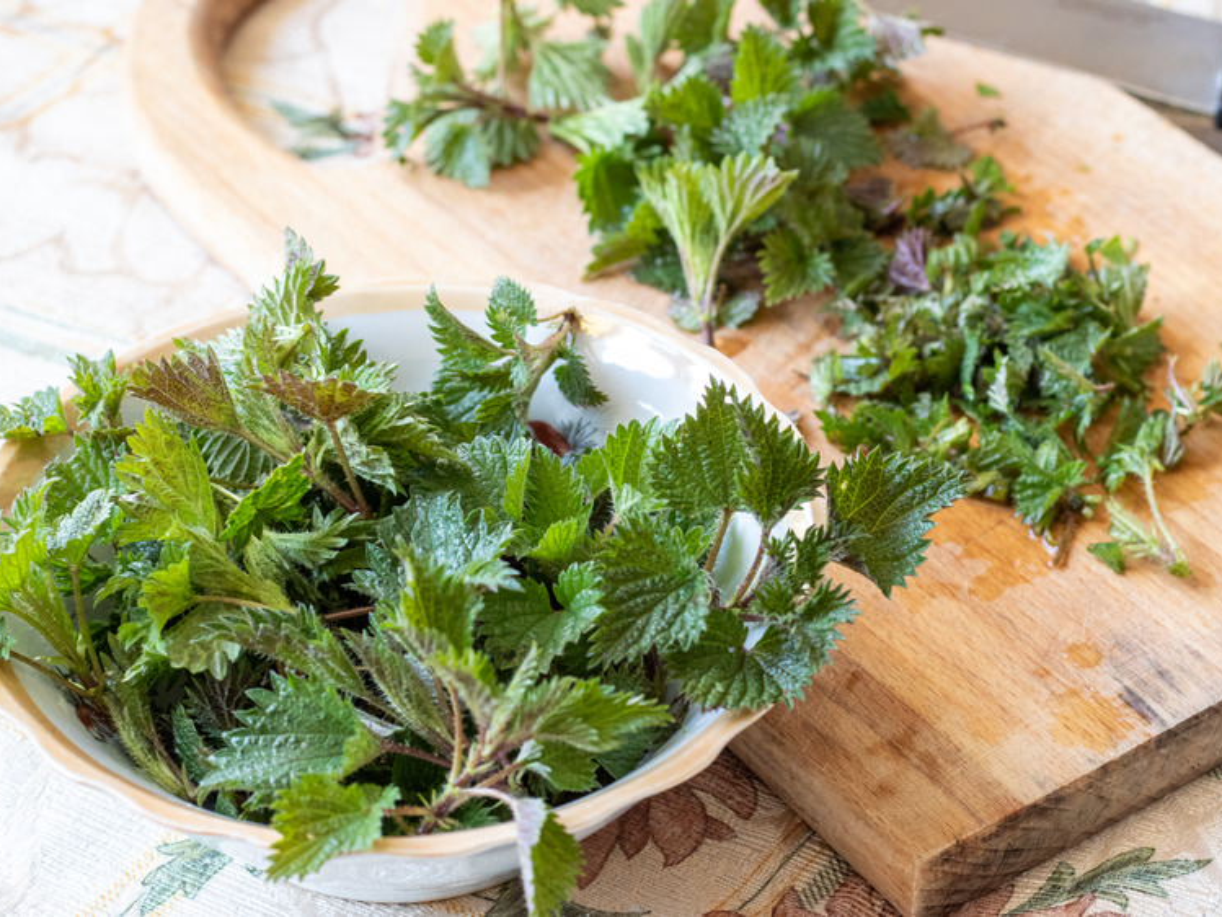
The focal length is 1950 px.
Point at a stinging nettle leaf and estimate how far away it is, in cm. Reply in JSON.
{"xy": [291, 739], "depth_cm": 47.4}
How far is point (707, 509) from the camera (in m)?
0.506
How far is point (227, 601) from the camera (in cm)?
49.5
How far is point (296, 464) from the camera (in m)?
0.512
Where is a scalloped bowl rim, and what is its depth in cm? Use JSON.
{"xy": [428, 846], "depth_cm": 46.0}
